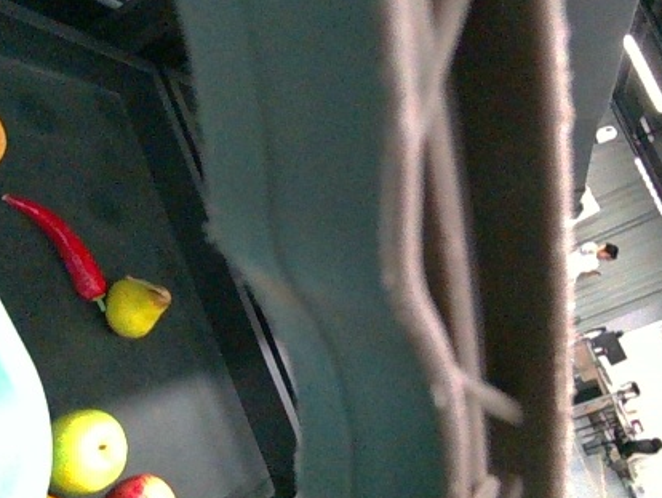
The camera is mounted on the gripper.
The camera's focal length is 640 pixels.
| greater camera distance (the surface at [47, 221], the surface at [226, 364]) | The surface at [226, 364]. |
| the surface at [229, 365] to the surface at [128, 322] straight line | 0.220 metres. |
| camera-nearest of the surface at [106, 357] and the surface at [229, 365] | The surface at [106, 357]. |
